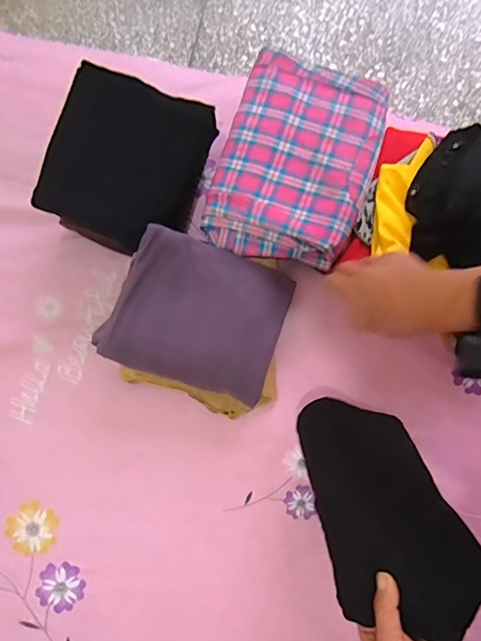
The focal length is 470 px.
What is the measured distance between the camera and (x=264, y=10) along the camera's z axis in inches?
53.17

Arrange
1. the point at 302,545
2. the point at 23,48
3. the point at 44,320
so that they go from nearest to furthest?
the point at 302,545, the point at 44,320, the point at 23,48

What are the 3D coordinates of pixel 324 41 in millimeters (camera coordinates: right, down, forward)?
(228, -746, 1344)

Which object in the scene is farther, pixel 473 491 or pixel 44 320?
pixel 44 320

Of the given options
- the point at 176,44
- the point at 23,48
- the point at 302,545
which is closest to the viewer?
the point at 302,545

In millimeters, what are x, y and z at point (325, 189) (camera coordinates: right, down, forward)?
(107, -162, 607)

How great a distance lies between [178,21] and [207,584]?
1.382 metres

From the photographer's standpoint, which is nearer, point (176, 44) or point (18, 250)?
point (18, 250)

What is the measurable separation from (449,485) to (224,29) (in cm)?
128.9

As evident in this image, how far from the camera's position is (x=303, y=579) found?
1.925 ft

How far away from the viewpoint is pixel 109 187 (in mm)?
660

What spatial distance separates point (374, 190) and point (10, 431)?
590 mm

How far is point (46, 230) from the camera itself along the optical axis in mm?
687

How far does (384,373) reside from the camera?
641 millimetres

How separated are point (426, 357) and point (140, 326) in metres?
0.385

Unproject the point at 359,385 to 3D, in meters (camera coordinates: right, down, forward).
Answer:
(0.165, 0.091, 0.642)

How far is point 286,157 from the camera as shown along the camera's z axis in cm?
61.6

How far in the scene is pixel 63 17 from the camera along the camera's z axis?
136.0 cm

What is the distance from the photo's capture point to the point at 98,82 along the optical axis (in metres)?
0.622

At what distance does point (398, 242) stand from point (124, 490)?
0.482 metres

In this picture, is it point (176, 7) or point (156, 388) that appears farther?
point (176, 7)

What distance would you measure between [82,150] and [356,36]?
1.027m

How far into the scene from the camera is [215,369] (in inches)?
23.11
